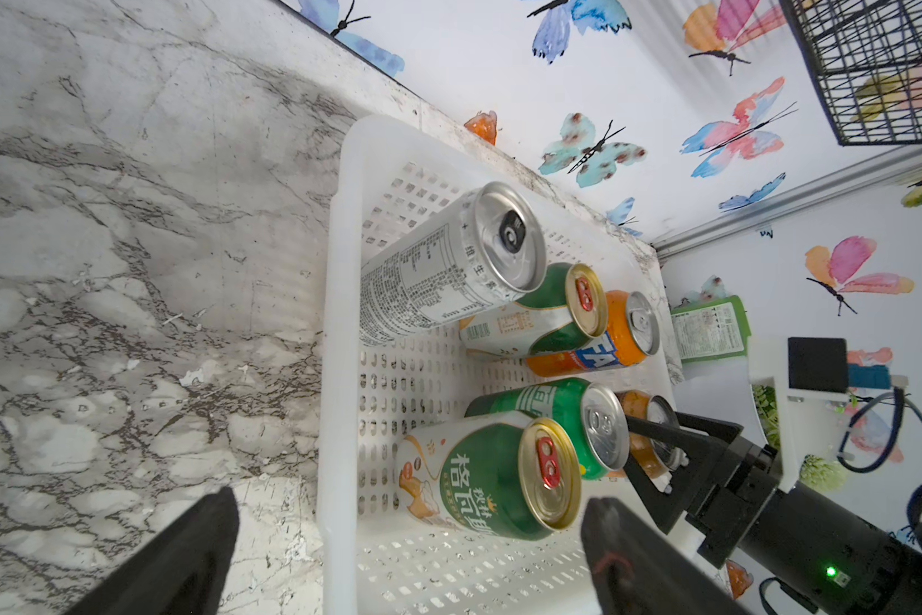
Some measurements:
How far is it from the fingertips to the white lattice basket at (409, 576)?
~147 millimeters

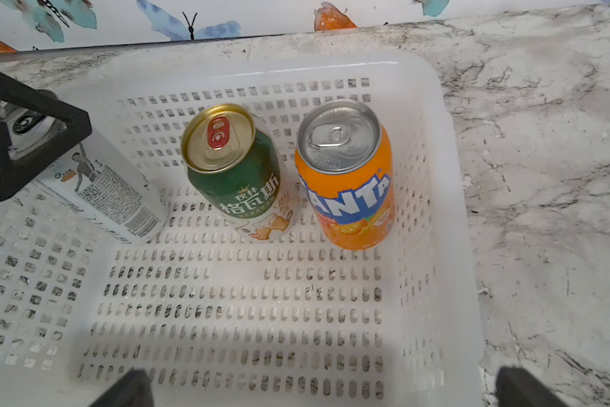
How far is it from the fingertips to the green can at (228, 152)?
~176 millimeters

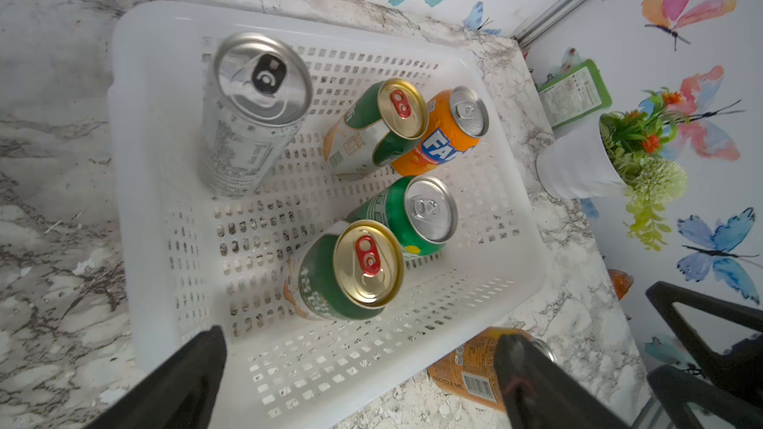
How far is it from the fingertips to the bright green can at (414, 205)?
~143 millimeters

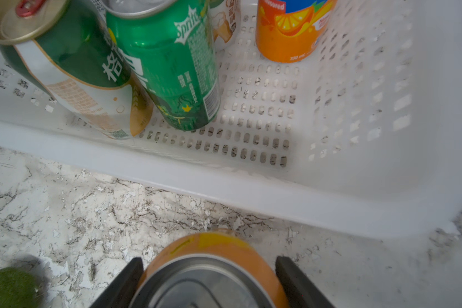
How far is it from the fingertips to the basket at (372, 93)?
~134 millimeters

